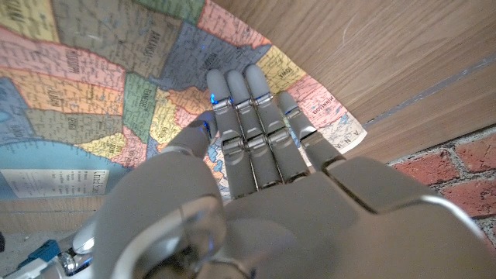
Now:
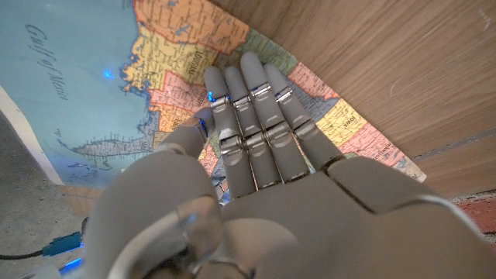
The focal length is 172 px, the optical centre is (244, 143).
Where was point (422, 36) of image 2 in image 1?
out of view
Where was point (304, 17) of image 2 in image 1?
out of view
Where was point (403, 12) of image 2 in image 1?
out of view
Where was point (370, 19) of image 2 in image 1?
out of view
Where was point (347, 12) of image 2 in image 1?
out of view
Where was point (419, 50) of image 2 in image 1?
out of view
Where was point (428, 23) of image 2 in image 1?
out of view
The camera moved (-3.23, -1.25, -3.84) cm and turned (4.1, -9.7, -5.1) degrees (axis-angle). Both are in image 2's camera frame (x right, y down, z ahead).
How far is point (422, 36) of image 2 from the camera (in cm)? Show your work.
Match in image 1: out of view, so can't triangulate
Estimated depth ≈ 12.2 cm
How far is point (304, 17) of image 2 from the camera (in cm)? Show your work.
Match in image 1: out of view, so can't triangulate
Estimated depth ≈ 11.3 cm
